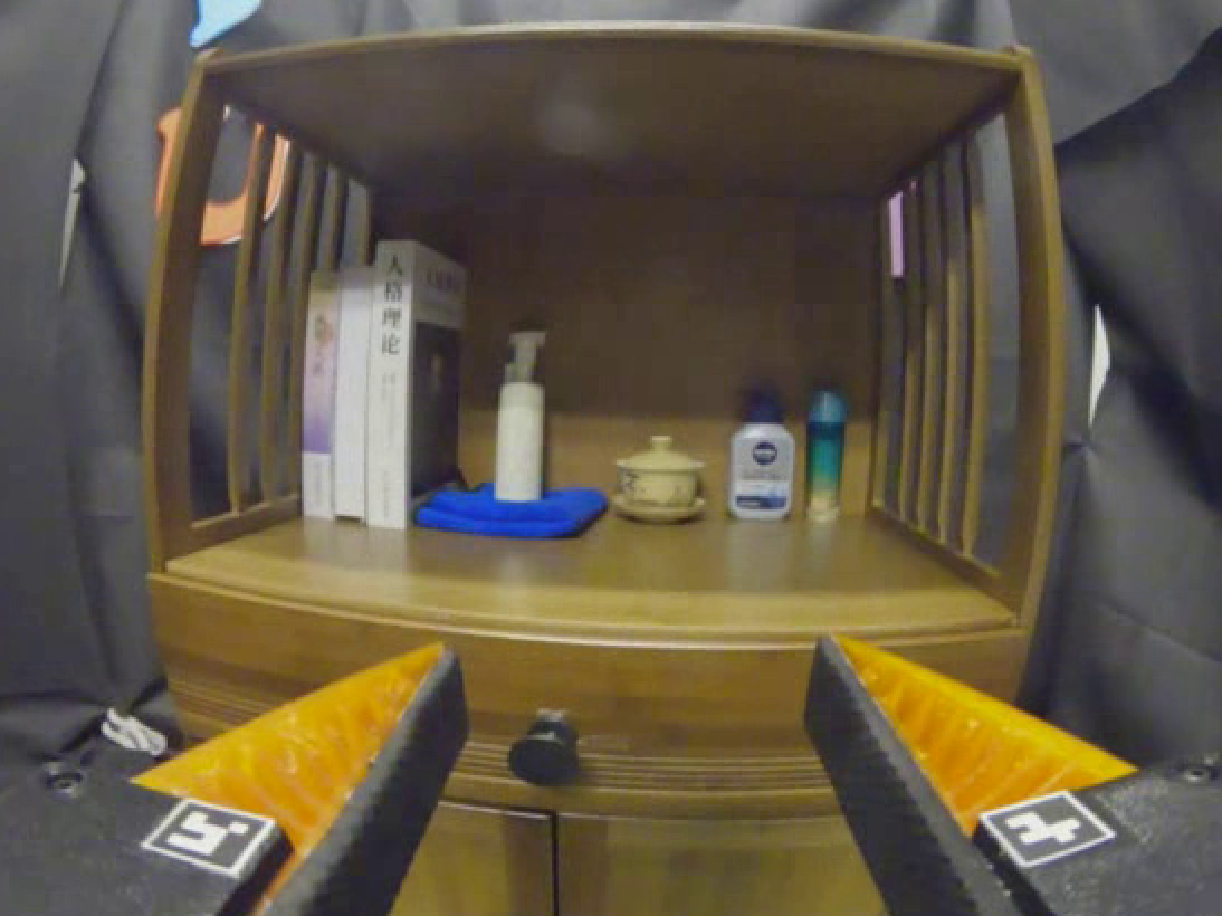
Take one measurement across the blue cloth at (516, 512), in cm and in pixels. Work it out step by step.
Real size ≈ 15.7 cm
Endpoints: (416, 512), (602, 512)
Apparent size = 602 - 416 = 186 px
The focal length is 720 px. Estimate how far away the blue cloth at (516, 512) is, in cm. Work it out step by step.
Distance from the camera = focal length * real size / apparent size = 720 * 15.7 / 186 = 60.8 cm
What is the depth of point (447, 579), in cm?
43.0
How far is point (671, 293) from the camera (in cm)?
70.5
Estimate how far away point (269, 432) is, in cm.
52.5
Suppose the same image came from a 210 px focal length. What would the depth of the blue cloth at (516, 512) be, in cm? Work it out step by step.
Distance from the camera = focal length * real size / apparent size = 210 * 15.7 / 186 = 17.7 cm
